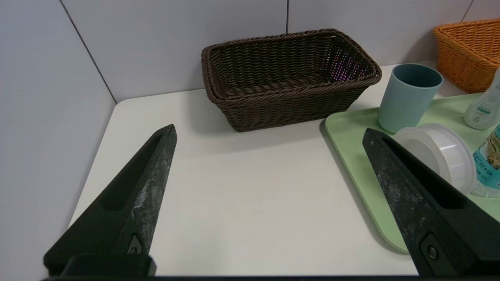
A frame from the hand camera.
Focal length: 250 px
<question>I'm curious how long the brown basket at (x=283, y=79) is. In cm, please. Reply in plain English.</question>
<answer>It's 29.5 centimetres long.</answer>
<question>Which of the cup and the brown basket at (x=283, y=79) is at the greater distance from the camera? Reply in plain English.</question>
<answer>The brown basket lies farther out.</answer>
